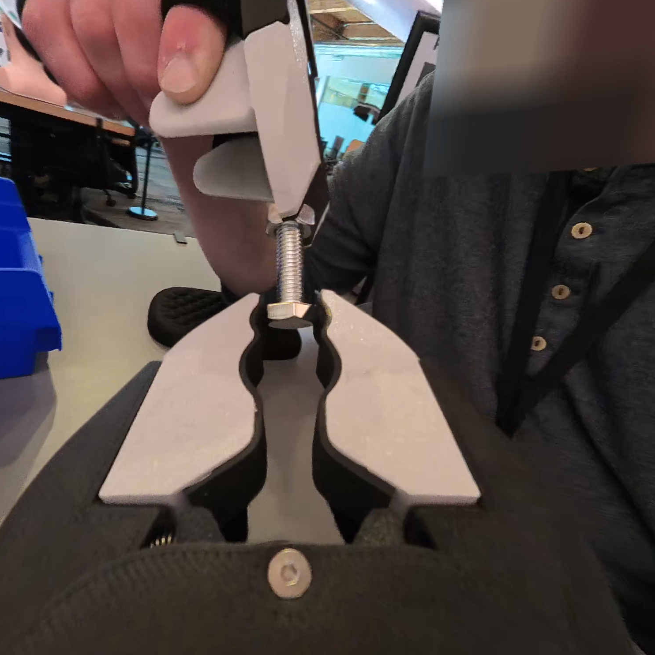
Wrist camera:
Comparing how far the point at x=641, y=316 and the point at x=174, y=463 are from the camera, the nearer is the point at x=174, y=463.
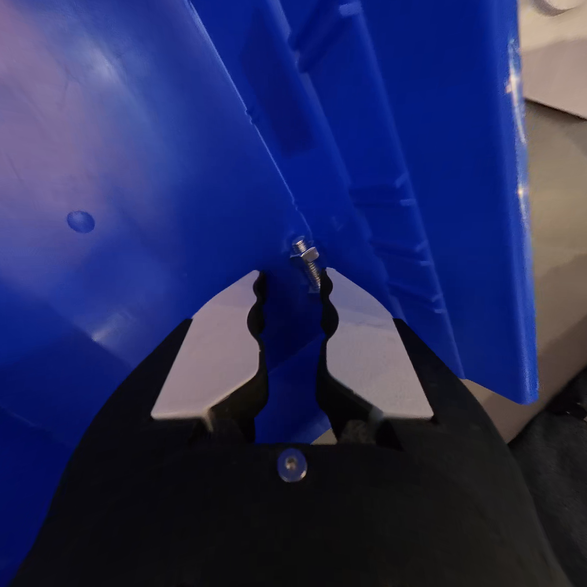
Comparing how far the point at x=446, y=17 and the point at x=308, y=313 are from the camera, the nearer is the point at x=446, y=17.
